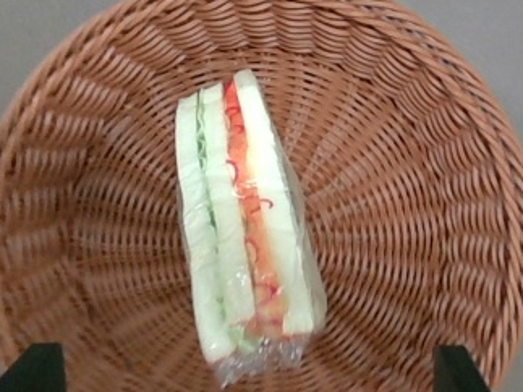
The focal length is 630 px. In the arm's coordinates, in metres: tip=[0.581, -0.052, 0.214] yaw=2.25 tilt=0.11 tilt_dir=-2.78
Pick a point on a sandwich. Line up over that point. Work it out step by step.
Sandwich: pixel (245, 227)
Spot straight below the gripper: (262, 265)
Gap right in the image ≈ -0.007 m
Gap up in the image ≈ 0.015 m
Image right, in the arm's axes = (cos(yaw), sin(yaw)) = (cos(2.25), sin(2.25)) = (-0.628, 0.778)
Image up, in the arm's axes = (-sin(yaw), cos(yaw)) = (-0.778, -0.628)
Move = gap right * image right + gap up * image up = -0.007 * (-0.628, 0.778) + 0.015 * (-0.778, -0.628) = (-0.007, -0.015) m
New position = tip + move = (0.581, -0.052) + (-0.007, -0.015) = (0.574, -0.067) m
Distance to move = sqrt((-0.007)^2 + (-0.015)^2) = 0.017 m
Lined up already (within 0.02 m)? 0.017 < 0.02, so yes
